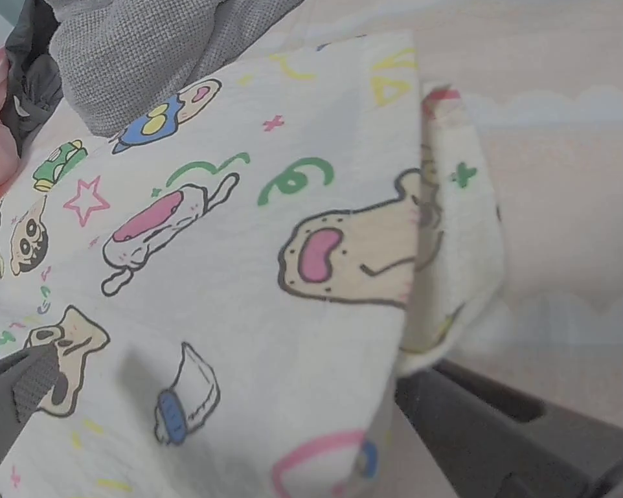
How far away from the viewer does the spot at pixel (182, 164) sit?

about 116 mm

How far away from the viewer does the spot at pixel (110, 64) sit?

about 157 mm

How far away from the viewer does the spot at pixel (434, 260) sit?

about 84 mm

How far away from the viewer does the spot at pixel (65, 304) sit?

about 113 mm

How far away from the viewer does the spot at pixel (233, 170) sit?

about 106 mm

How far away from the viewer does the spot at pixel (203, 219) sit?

about 100 mm

